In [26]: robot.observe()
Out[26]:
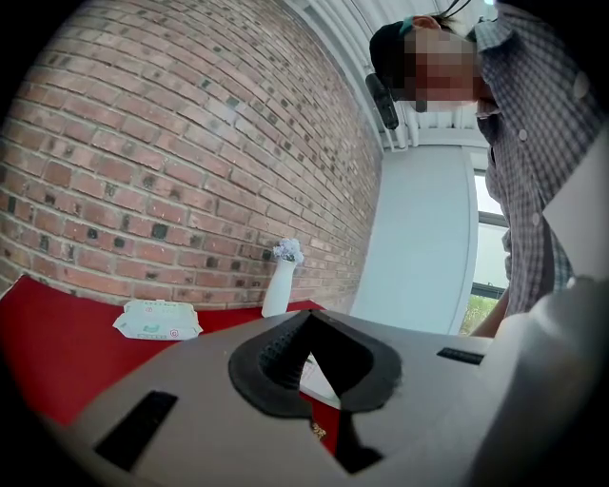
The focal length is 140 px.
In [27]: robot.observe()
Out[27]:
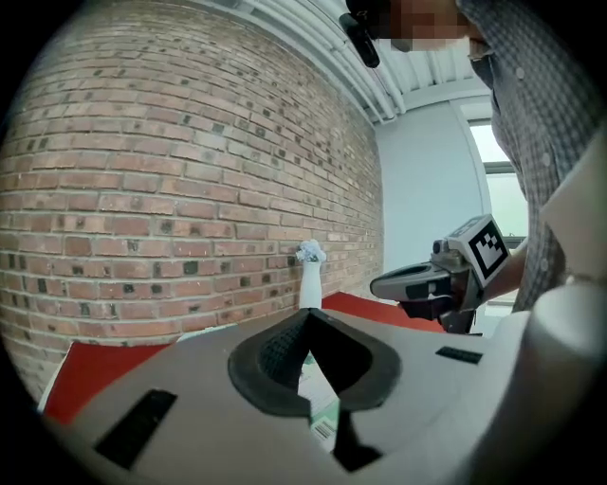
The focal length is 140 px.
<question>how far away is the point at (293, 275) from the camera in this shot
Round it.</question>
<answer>62 centimetres.</answer>
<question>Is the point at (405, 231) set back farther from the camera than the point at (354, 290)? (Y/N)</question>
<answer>Y.</answer>
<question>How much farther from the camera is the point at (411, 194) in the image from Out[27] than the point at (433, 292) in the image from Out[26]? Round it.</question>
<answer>22 centimetres.</answer>
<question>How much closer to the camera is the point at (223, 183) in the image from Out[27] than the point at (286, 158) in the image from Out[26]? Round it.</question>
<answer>15 centimetres.</answer>
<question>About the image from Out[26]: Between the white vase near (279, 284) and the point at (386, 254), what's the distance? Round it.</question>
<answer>138 centimetres.</answer>
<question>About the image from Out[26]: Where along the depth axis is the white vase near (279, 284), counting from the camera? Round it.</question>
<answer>51 centimetres.</answer>
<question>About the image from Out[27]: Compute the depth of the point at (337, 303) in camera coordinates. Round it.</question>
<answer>69 centimetres.</answer>
